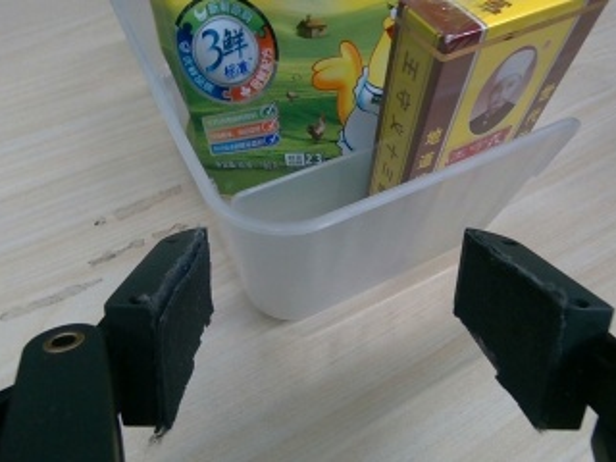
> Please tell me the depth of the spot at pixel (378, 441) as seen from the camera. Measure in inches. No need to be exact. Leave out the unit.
7
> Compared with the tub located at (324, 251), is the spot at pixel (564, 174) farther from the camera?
yes
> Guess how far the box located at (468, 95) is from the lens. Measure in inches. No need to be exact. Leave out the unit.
5
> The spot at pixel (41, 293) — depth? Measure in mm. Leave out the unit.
203
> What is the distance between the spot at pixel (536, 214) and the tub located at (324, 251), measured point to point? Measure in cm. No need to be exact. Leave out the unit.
16
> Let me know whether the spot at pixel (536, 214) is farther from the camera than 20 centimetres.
yes
